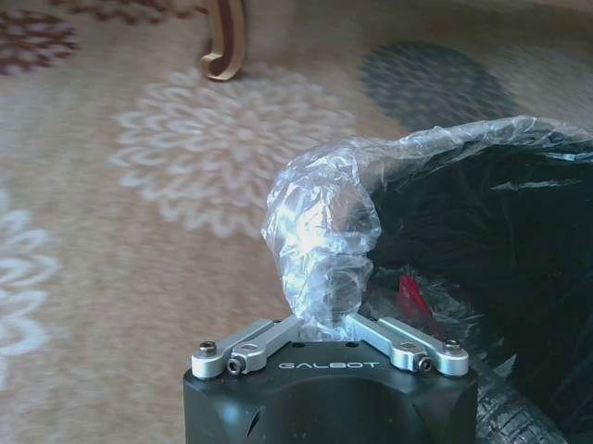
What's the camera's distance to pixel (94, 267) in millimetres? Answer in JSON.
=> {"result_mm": 496}
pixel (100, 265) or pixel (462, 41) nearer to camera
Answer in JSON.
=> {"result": "pixel (100, 265)"}
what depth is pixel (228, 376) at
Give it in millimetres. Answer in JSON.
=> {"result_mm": 121}
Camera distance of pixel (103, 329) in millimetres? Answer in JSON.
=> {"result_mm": 455}
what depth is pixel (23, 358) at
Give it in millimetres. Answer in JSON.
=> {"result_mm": 425}
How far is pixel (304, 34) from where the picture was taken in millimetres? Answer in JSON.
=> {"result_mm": 866}
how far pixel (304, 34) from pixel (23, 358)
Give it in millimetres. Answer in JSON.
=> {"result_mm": 829}
